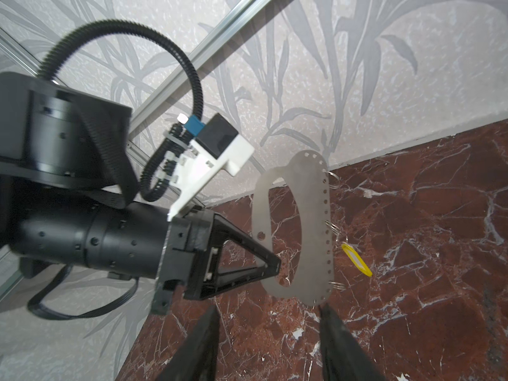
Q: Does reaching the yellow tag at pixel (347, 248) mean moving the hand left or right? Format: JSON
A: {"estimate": "right"}
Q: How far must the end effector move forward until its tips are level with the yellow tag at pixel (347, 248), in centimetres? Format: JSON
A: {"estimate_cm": 25.8}
